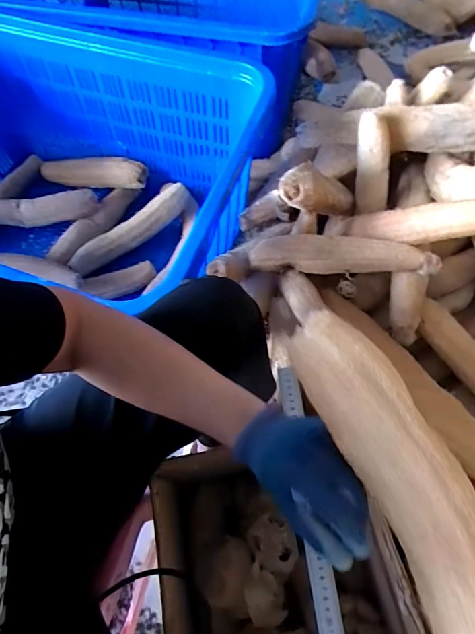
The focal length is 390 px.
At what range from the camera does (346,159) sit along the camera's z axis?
88.4 centimetres

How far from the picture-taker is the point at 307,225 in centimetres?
78.9

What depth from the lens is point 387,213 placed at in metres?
0.760

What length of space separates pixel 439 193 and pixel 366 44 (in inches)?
36.66

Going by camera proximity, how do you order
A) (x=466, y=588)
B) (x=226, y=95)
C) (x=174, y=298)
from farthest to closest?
1. (x=226, y=95)
2. (x=174, y=298)
3. (x=466, y=588)

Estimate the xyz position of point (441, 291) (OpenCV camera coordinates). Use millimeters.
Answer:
(437, -54, 840)

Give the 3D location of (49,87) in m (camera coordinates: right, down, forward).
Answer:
(-0.452, -0.550, 0.942)

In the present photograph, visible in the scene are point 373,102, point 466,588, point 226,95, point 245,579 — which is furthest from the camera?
point 373,102

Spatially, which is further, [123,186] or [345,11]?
[345,11]

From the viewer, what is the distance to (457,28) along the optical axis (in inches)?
53.30

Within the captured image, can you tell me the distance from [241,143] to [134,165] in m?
0.283

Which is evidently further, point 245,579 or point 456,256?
point 456,256

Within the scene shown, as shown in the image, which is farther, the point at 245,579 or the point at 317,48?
the point at 317,48

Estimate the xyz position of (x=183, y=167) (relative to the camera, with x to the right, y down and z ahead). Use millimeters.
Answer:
(-140, -384, 1011)

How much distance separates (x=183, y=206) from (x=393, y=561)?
0.819 meters

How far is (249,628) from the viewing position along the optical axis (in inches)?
22.34

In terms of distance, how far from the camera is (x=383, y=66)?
1293 millimetres

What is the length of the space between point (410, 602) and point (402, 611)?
16mm

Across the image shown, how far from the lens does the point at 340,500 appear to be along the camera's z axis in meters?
0.290

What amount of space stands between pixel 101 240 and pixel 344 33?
114.0 cm

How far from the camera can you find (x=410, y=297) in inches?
28.69

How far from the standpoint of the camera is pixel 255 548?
0.572 meters

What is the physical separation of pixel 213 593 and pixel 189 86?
912 mm
